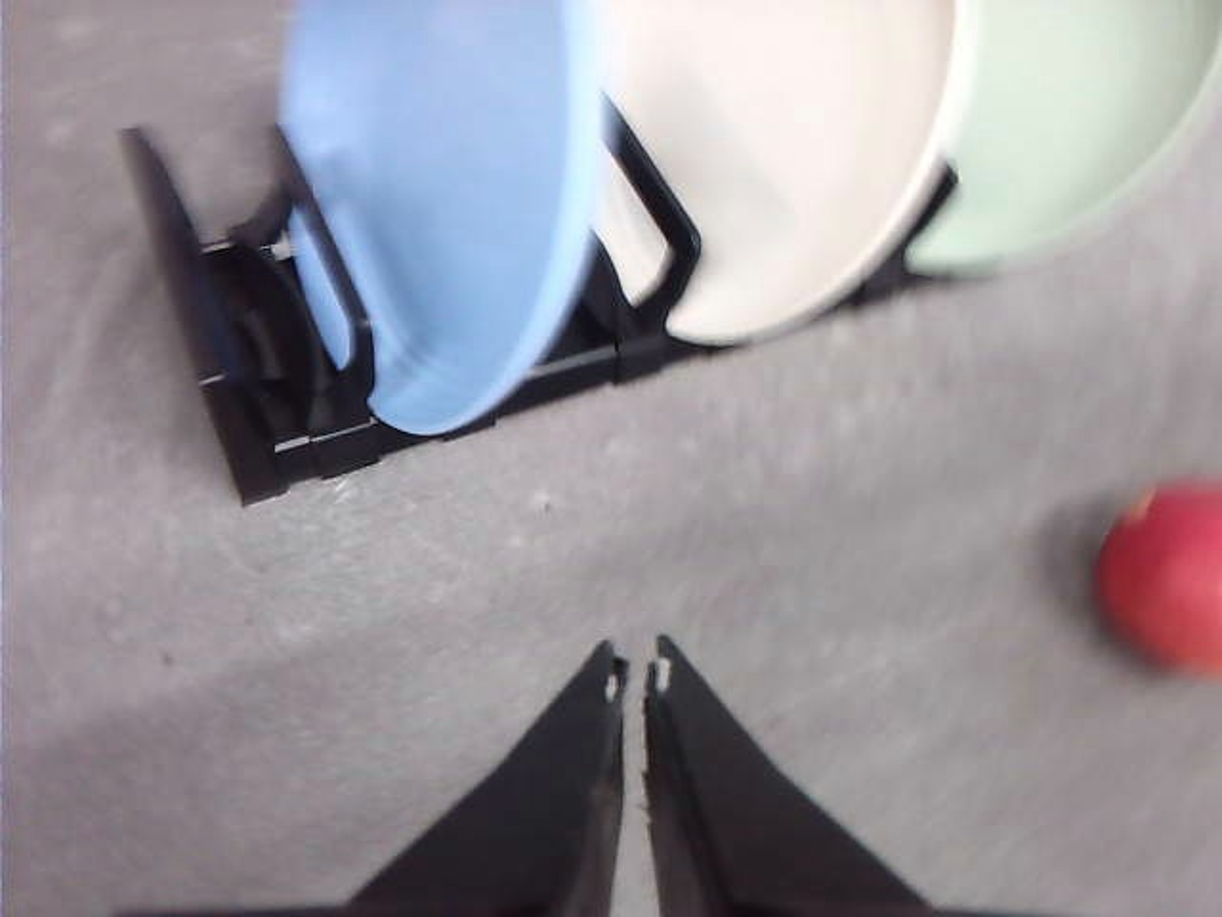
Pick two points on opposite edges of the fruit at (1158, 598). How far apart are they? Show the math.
Actual span: about 7.1 cm
Opposite edges: (1158, 488), (1158, 660)
Span in pixels = 660 - 488 = 172 px
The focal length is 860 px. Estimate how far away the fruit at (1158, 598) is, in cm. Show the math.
Distance = focal length * actual span / span in pixels = 860 * 7.1 / 172 = 35.5 cm
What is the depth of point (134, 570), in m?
0.318
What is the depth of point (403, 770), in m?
0.301
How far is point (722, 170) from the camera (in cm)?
38.9
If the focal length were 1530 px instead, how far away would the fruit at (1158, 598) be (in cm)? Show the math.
Distance = focal length * actual span / span in pixels = 1530 * 7.1 / 172 = 63.2 cm
